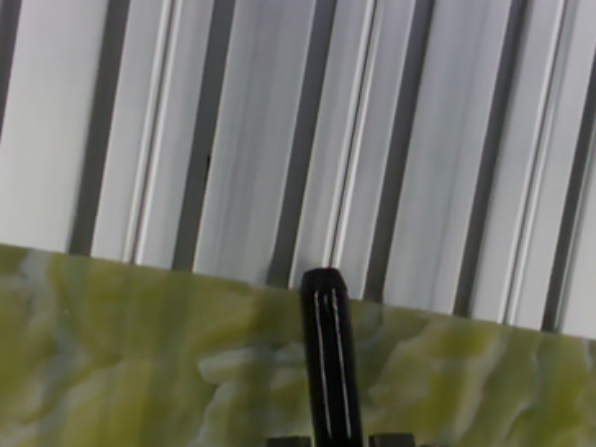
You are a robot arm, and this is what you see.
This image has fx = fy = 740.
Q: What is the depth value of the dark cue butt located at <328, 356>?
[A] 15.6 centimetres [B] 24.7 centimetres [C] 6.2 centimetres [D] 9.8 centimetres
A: B
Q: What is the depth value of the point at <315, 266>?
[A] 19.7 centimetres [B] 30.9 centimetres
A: B
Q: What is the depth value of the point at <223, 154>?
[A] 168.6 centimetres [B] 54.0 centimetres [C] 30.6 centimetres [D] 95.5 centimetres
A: C
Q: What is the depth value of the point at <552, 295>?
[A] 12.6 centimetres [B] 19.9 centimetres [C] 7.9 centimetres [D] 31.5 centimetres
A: D
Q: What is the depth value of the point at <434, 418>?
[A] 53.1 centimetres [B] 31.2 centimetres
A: B
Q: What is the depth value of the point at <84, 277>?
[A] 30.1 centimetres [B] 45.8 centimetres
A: A
